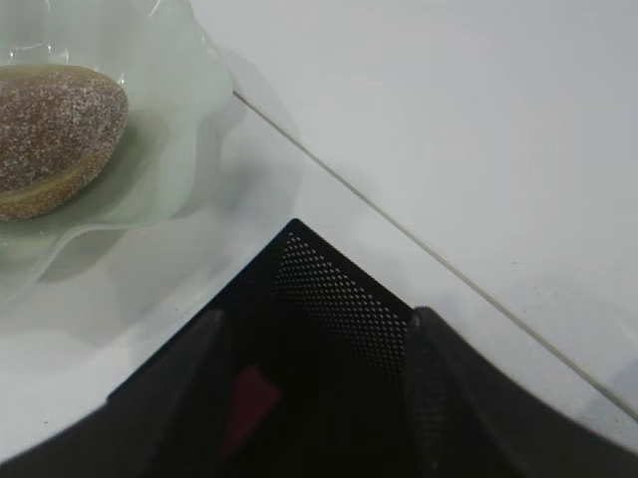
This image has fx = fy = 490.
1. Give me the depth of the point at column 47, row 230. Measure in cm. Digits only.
24.4
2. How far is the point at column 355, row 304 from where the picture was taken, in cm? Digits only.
15.7
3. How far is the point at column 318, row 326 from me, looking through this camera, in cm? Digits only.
18.6
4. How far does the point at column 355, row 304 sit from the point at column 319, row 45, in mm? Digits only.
249
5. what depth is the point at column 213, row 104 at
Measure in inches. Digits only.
9.9
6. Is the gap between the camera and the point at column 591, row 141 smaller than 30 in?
yes
